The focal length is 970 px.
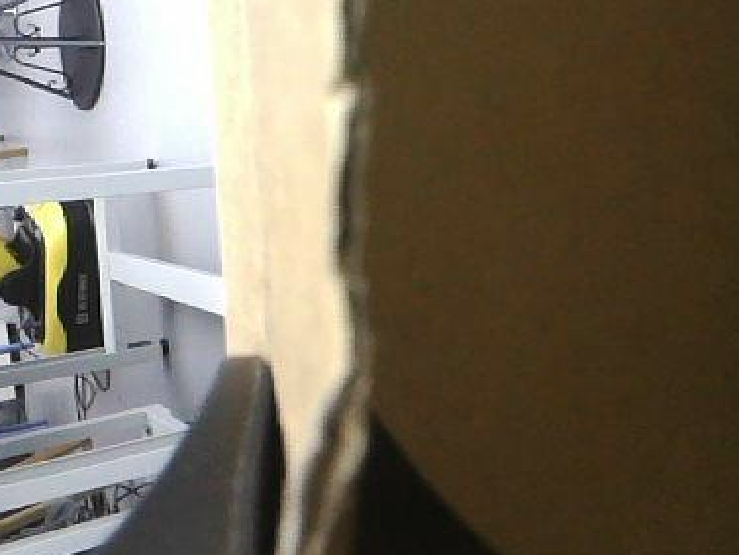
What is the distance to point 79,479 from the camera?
1813mm

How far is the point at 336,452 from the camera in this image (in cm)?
9.3

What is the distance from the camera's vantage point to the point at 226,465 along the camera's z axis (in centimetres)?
9.0

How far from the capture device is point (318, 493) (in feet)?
0.289

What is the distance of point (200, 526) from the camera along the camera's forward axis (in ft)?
0.264

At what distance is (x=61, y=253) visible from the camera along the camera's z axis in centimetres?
278.2

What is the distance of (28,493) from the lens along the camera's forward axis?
1.755 m

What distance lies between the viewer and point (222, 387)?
4.19 inches
